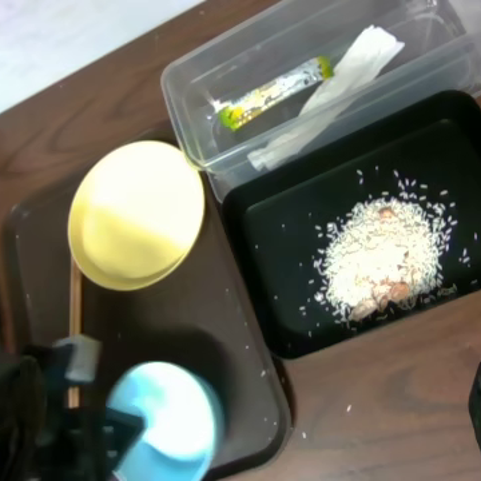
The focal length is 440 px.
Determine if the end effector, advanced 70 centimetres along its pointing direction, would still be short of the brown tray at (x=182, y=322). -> nope
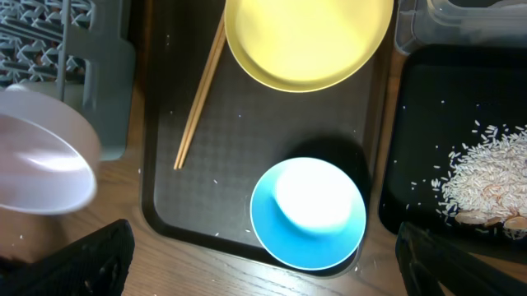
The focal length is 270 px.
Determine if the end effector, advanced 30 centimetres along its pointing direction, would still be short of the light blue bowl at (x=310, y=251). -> nope
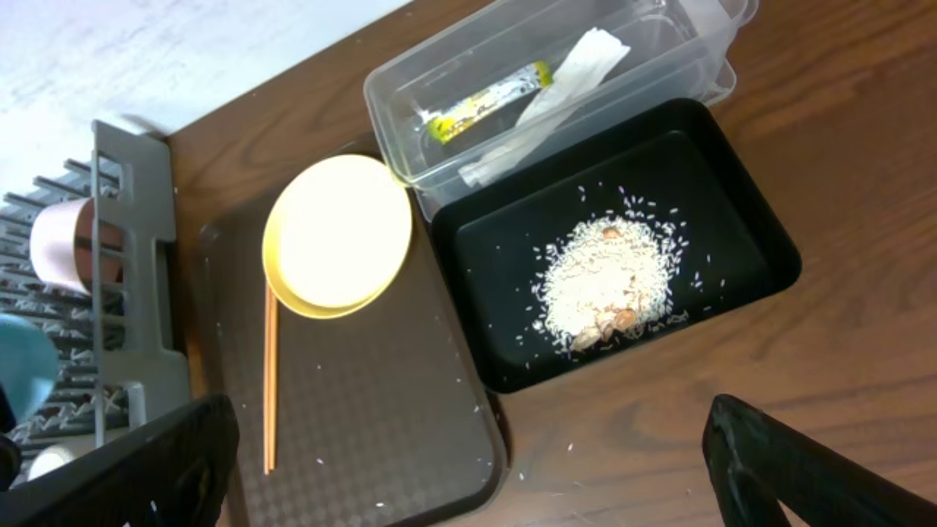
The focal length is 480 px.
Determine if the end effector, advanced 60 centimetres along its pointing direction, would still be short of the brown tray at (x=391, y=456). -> nope
